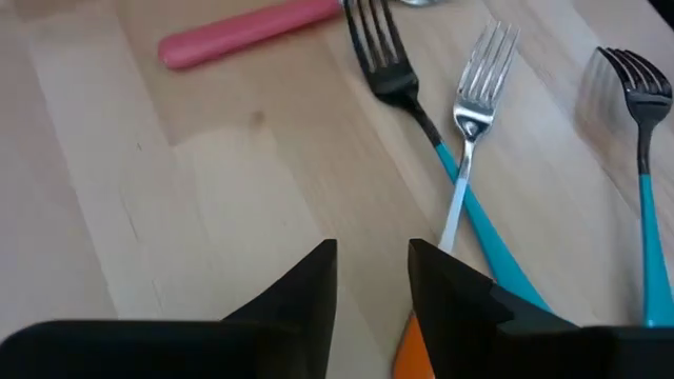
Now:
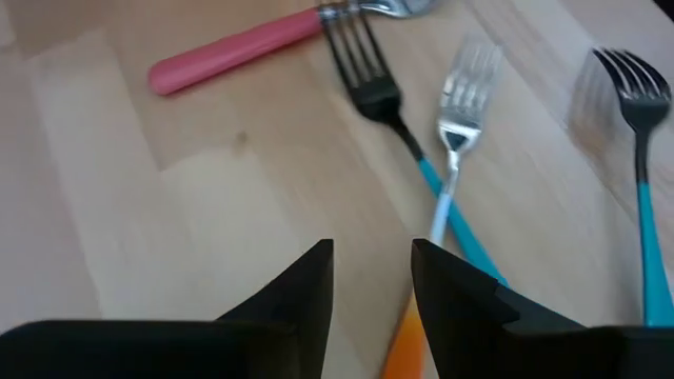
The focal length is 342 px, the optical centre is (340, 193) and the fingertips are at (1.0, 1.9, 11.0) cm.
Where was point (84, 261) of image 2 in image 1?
[92, 248]
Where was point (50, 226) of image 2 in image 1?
[52, 207]
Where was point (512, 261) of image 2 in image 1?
[526, 248]
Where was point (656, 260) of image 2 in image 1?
[657, 251]
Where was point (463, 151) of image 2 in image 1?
[478, 138]
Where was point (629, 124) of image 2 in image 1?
[633, 118]
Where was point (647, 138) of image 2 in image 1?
[650, 132]
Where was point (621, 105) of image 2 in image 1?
[627, 100]
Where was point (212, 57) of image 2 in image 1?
[225, 34]
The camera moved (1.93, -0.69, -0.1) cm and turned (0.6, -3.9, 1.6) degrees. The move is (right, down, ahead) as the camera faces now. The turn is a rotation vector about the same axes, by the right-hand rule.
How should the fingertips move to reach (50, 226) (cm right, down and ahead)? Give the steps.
In image 1: (52, 207)
Lens distortion: small
Corrected for the turn = (52, 207) rotated by (-0.6, 3.9, -1.6) degrees = (90, 217)
Shift in x = 90 - 50 = 40 px
Pixels from centre = 90 - 340 = -250 px
Depth = (focal length * move right - pixels from centre * move ahead) / shift = (342 * 1.93 - (-250) * (-0.1)) / 40 = (660.06 - 25) / 40 = 635.06 / 40 = 15.9 cm
Right of the camera ~ -13.7 cm
Down from the camera ~ 1.6 cm
From the fingertips = (right, down, depth) - fingertips = (-13.7, 1.6, 15.9) - (1.0, 1.9, 11.0) = (-14.7, -0.3, 4.9) cm
Between the fingers? no
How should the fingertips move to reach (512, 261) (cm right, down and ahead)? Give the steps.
In image 1: (526, 248)
Lens distortion: small
Corrected for the turn = (526, 248) rotated by (-0.6, 3.9, -1.6) degrees = (559, 248)
Shift in x = 559 - 512 = 47 px
Pixels from centre = 559 - 340 = 219 px
Depth = (focal length * move right - pixels from centre * move ahead) / shift = (342 * 1.93 - 219 * (-0.1)) / 47 = (660.06 - (-21.9)) / 47 = 681.96 / 47 = 14.5 cm
Right of the camera = (x - centre x) * depth / focal length = (512 - 340) * 14.5 / 342 = 7.3 cm
Down from the camera = (y - centre y) * depth / focal length = (261 - 193) * 14.5 / 342 = 2.9 cm
From the fingertips = (right, down, depth) - fingertips = (7.3, 2.9, 14.5) - (1.0, 1.9, 11.0) = (6.3, 1.0, 3.5) cm
Between the fingers? no
